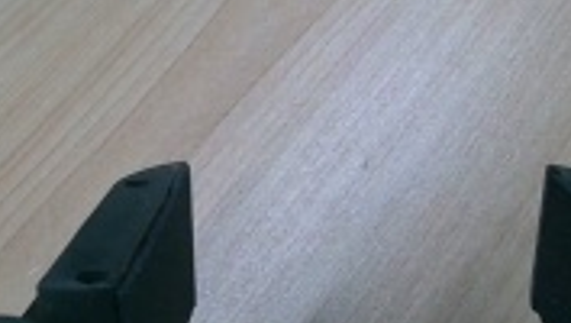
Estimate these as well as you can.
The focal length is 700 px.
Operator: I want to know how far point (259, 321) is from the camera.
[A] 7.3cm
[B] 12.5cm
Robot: [B] 12.5cm
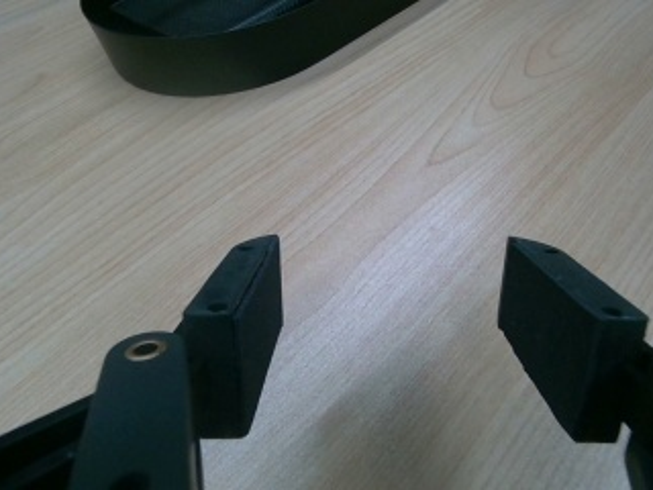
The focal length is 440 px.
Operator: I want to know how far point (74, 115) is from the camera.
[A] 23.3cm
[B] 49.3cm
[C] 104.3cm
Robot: [A] 23.3cm
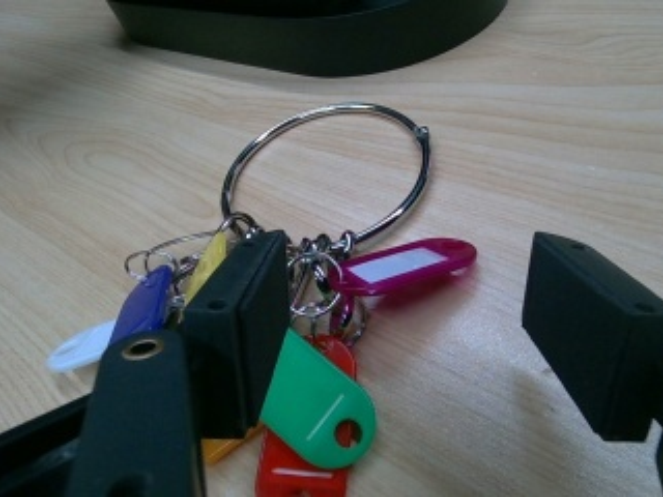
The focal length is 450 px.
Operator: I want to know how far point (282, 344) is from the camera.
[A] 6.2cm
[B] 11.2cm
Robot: [B] 11.2cm
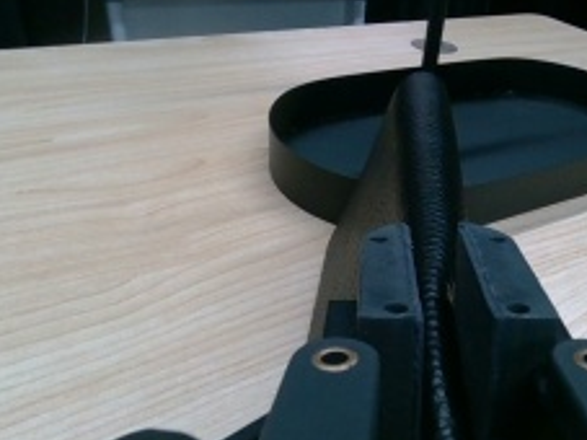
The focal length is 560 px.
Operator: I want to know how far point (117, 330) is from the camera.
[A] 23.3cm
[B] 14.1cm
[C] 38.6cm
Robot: [A] 23.3cm
